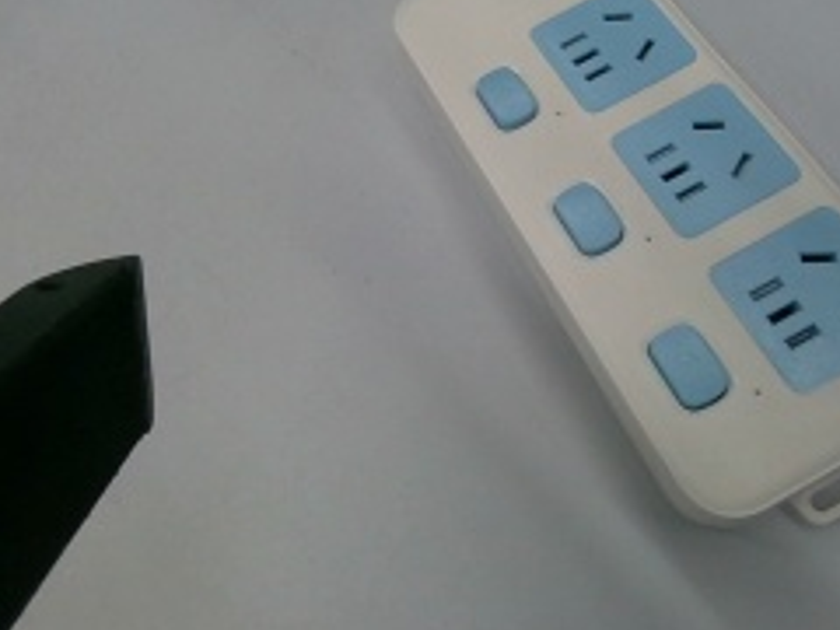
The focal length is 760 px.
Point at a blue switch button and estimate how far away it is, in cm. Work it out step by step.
Location: (586, 215)
Edges: (571, 190), (608, 250)
Span in pixels = √((608 − 571)² + (250 − 190)²) = 70 px
Real span ≈ 1.7 cm
Distance from the camera = focal length × real span ÷ span in pixels = 760 × 1.7 ÷ 70 = 18.5 cm
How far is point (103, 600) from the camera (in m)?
0.197
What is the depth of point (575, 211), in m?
0.186
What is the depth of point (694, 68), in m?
0.199
